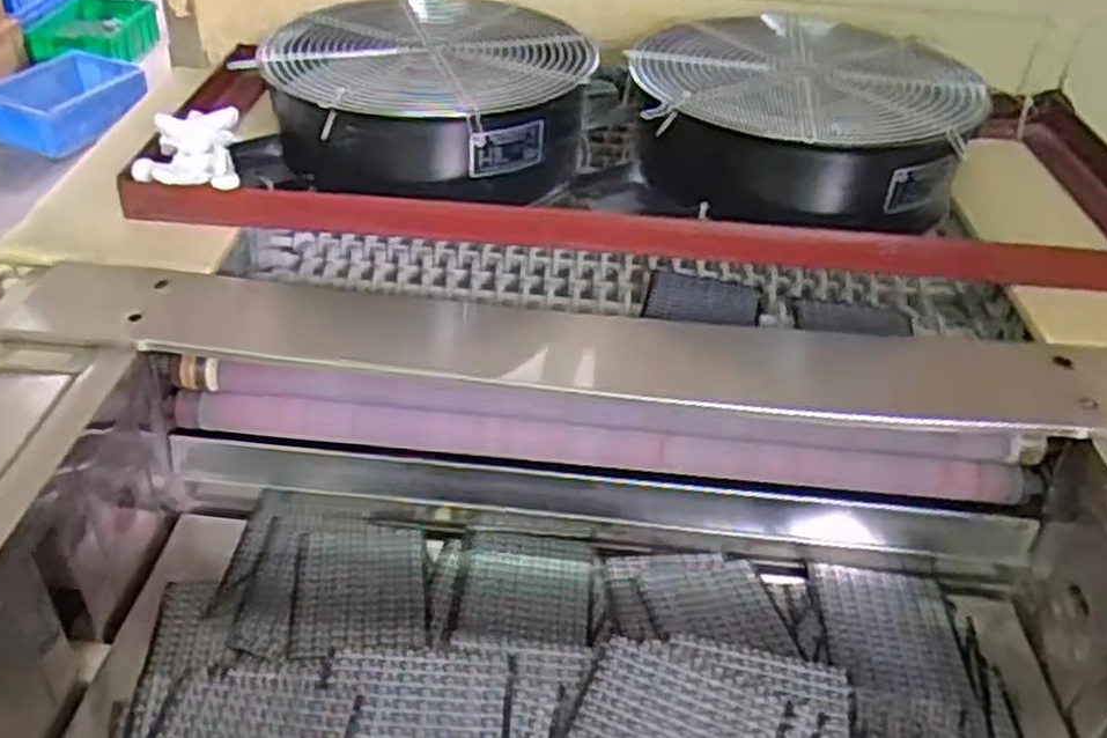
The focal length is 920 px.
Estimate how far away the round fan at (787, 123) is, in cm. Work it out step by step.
Opposite edges: (628, 91), (987, 118)
Real size ≈ 34.4 cm
Size in pixels = √((987 − 628)² + (118 − 91)²) = 360 px
Depth = focal length × real size / size in pixels = 920 × 34.4 / 360 = 87.9 cm
